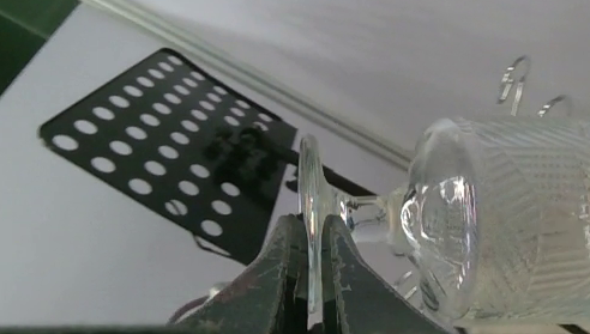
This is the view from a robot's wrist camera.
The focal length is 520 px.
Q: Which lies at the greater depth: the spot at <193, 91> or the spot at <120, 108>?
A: spot at <193, 91>
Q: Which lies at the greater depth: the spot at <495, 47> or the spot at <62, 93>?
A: spot at <62, 93>
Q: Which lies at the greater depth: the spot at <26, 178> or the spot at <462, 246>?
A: spot at <26, 178>
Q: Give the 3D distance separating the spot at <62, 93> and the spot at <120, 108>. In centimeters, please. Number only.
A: 35.5
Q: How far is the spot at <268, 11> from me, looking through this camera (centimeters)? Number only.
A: 86.2
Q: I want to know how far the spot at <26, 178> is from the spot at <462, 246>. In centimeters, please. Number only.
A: 88.0
